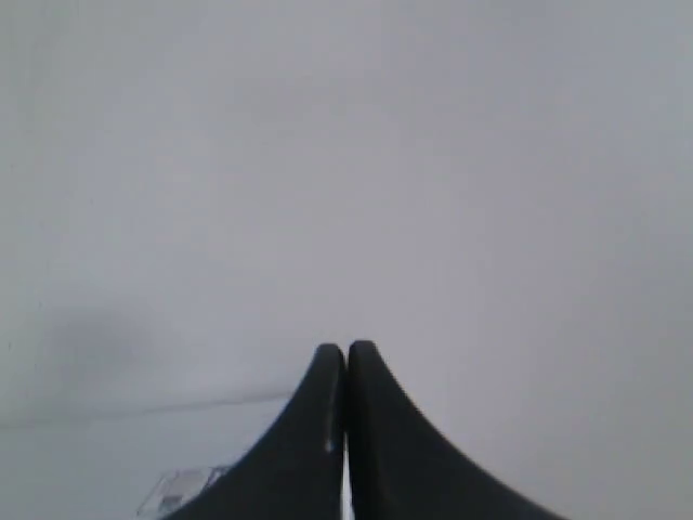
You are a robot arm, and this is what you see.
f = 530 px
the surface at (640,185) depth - 56.9 centimetres.
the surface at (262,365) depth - 60.0 centimetres.
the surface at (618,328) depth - 58.7 centimetres.
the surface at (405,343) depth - 59.3 centimetres.
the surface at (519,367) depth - 59.3 centimetres.
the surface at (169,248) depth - 58.3 centimetres.
